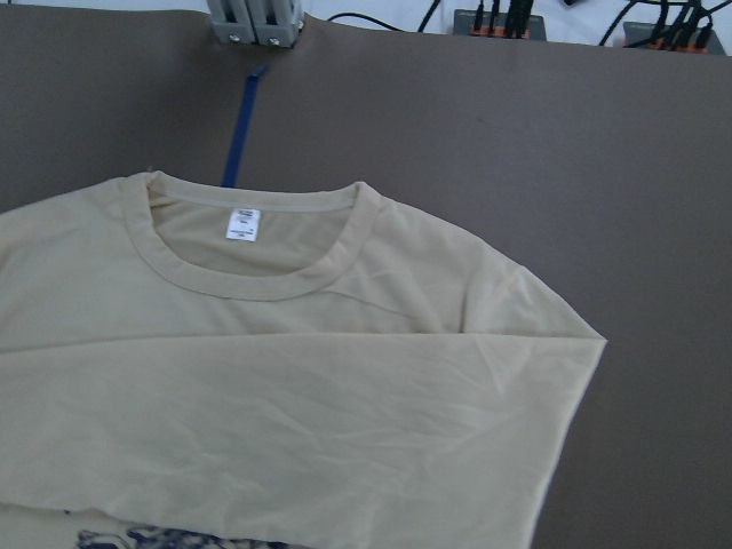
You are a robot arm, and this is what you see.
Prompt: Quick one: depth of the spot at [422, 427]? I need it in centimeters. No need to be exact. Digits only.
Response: 34

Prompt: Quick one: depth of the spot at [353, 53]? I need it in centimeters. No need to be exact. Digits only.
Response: 43

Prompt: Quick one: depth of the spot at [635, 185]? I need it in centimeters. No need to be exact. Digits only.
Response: 39

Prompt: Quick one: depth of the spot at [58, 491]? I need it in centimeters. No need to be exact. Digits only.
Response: 34

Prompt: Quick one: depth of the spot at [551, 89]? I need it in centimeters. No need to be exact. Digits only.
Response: 42

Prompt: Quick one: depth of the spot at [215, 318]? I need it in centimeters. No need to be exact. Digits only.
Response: 37

